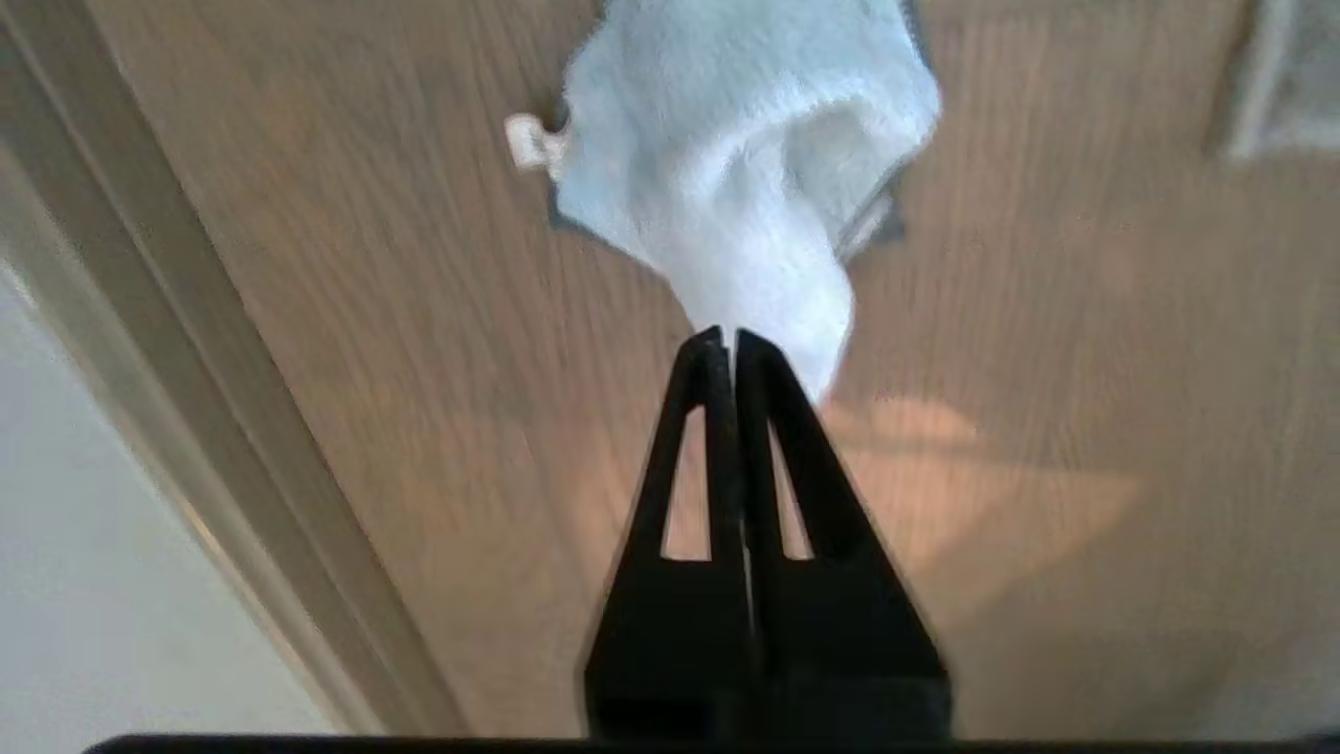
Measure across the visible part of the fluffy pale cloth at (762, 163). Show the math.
Physical span ≈ 11.8 cm
Edges: (566, 85), (887, 213)
Span in pixels = √((887 − 566)² + (213 − 85)²) = 346 px
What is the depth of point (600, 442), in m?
0.337
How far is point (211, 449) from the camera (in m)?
0.296
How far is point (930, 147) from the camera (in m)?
0.244
